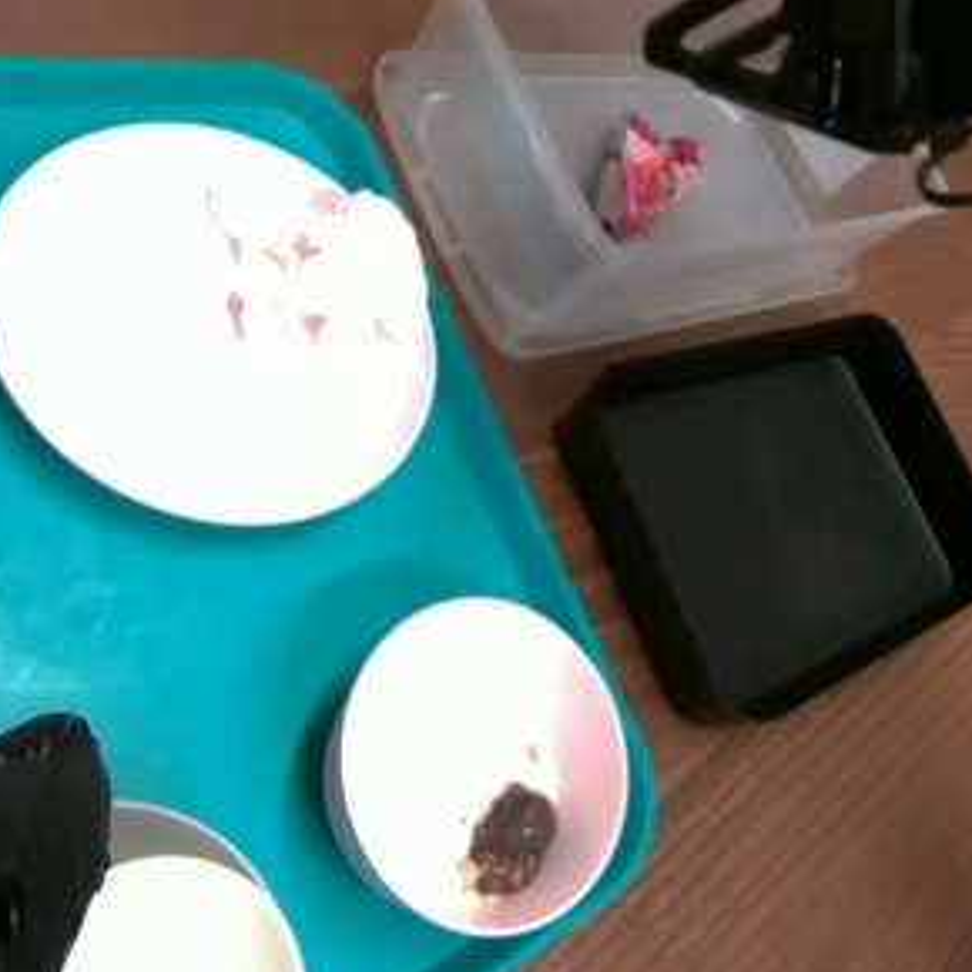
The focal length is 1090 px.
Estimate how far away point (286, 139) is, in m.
0.53
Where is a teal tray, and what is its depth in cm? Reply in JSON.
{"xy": [169, 625], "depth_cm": 40.1}
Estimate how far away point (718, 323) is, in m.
0.66
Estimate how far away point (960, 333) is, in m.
0.83
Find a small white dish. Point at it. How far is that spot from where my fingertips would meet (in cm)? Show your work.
Where the fingertips would meet: at (618, 773), depth ≈ 9.5 cm
Small white dish: at (480, 708), depth ≈ 44.6 cm
Ahead = object depth - fingertip depth = 44.6 - 9.5 = 35.1 cm
Right of the fingertips ≈ -6.0 cm
Down from the fingertips ≈ 9.8 cm
Total distance = √(ahead² + right² + down²) = √(35.1² + (-6.0)² + 9.8²) = 36.9 cm
